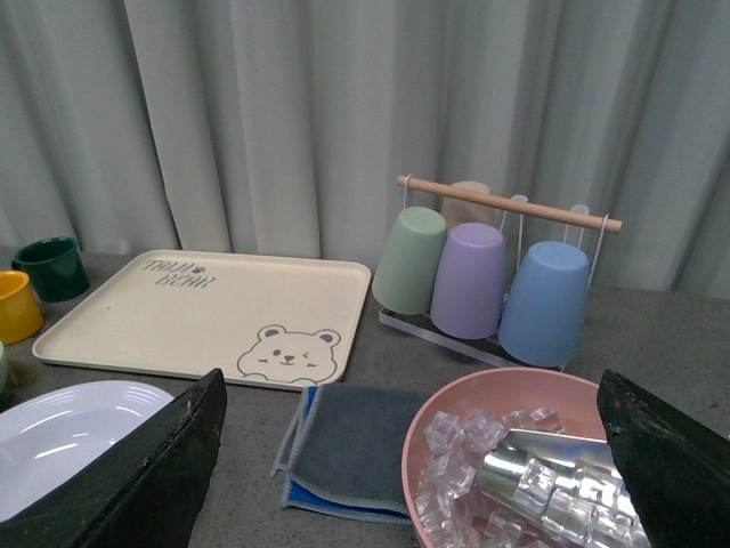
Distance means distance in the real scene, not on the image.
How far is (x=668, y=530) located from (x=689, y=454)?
0.016m

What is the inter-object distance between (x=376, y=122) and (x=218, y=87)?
0.222 metres

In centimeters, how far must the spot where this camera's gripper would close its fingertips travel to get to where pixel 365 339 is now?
47.8

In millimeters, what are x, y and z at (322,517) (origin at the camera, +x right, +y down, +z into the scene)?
(-35, 195, 370)

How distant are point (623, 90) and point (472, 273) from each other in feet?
1.038

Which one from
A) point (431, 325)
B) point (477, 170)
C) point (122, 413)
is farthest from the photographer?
point (477, 170)

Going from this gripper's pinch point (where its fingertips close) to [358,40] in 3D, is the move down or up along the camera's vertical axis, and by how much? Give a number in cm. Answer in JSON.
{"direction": "up", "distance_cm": 31.3}

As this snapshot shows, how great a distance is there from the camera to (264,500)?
38.5 cm

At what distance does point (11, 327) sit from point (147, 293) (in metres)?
0.162

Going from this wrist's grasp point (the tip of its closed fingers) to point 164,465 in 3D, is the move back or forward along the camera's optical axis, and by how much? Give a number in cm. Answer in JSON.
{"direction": "back", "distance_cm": 2.6}

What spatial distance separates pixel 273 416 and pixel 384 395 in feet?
0.383

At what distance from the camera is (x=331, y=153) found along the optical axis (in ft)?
2.100

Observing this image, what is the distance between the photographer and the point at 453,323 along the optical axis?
0.484 metres

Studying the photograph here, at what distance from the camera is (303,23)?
54.7cm

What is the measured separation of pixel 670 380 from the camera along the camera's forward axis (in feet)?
1.670

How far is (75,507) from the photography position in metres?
0.062

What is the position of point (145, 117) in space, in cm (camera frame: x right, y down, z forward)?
(-30.9, -22.8, 63.3)

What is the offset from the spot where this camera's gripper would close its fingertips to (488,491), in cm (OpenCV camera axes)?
(7.6, 12.2, 20.7)

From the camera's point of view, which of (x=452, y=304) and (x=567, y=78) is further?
(x=567, y=78)

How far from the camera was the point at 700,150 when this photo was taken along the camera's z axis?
0.575 metres

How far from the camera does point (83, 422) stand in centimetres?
43.1

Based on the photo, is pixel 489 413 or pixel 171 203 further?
pixel 171 203

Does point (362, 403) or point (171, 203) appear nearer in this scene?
point (362, 403)

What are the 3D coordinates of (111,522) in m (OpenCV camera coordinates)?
(-0.035, 0.034, 0.062)

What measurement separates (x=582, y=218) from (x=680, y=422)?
42.8 centimetres

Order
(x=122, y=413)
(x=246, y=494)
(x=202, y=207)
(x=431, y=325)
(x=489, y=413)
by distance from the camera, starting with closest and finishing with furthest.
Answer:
1. (x=489, y=413)
2. (x=246, y=494)
3. (x=122, y=413)
4. (x=431, y=325)
5. (x=202, y=207)

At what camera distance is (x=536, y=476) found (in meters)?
0.300
